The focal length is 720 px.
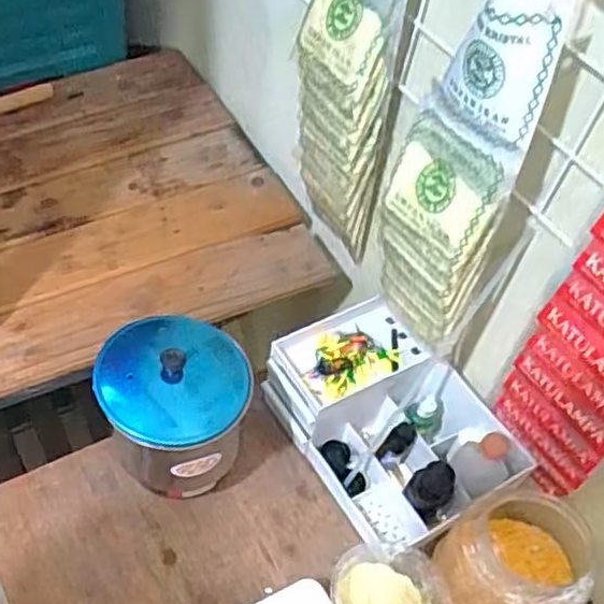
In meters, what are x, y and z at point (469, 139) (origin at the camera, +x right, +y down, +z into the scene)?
(0.110, -0.108, 0.543)

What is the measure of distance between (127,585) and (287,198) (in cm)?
46.8

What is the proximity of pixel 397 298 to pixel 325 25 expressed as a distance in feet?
0.81

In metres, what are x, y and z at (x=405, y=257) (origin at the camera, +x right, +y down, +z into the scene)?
(0.083, -0.034, 0.642)

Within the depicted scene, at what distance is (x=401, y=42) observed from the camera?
627 millimetres

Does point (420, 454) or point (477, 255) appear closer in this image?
point (477, 255)

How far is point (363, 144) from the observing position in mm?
695

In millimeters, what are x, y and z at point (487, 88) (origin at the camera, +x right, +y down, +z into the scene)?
(112, -131, 507)

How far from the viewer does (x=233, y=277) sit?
0.79 meters

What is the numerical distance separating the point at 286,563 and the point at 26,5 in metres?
0.73

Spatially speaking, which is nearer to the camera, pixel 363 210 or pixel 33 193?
pixel 363 210

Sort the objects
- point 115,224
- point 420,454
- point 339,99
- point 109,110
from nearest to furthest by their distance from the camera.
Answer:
1. point 339,99
2. point 420,454
3. point 115,224
4. point 109,110

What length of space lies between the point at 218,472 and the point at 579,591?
0.31 m

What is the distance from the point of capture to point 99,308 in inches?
29.12

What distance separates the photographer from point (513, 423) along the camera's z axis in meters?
0.68

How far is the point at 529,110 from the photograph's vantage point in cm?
50.4

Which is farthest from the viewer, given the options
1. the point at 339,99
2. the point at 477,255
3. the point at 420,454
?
the point at 420,454

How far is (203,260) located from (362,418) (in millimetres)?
244

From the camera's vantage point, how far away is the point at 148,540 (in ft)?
2.22

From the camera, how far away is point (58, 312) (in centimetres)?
73.2

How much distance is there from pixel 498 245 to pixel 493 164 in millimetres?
126

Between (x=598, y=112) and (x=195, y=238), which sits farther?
(x=195, y=238)

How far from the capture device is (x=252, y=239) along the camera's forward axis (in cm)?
83.0
